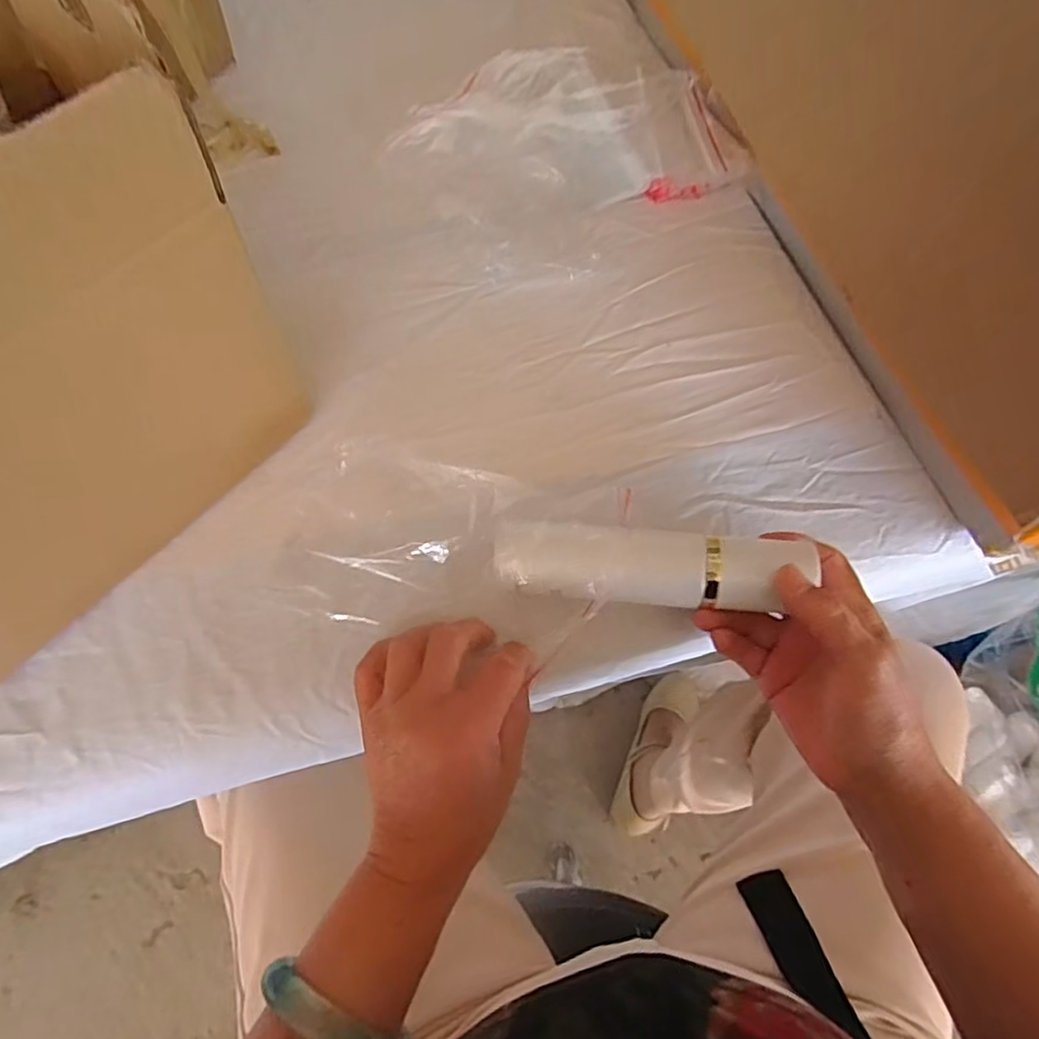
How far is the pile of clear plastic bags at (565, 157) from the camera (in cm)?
51.4
